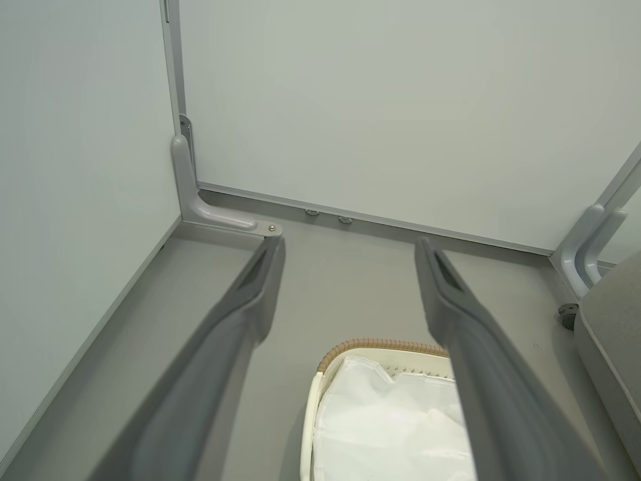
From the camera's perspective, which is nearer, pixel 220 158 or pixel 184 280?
pixel 184 280

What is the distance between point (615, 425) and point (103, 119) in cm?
93.7

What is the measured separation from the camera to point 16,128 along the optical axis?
30.5 centimetres

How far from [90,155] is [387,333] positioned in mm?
574

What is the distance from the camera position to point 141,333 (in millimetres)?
584

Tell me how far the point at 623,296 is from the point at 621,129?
0.365 m

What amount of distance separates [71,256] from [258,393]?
33.4cm

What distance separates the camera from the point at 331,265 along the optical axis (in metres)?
0.783

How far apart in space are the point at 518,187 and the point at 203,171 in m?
0.756

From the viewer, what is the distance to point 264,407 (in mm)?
510

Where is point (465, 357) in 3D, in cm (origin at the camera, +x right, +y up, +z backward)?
(3.5, -2.8, -7.4)

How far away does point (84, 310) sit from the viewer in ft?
1.475

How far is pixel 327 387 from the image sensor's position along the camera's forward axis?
445 millimetres

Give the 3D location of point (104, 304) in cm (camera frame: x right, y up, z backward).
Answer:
(-32.8, -9.8, -49.5)

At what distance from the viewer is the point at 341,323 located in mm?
657

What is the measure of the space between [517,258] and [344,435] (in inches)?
30.37

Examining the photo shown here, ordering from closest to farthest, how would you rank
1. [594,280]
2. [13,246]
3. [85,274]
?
[13,246] → [85,274] → [594,280]

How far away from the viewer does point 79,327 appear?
44.5 cm

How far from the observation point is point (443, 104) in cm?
64.1

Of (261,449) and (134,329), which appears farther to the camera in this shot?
(134,329)

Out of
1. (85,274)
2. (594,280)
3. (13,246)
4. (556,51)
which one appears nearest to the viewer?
(13,246)

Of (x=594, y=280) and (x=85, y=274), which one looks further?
(x=594, y=280)

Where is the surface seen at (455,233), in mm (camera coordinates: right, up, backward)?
(358, 21, -824)
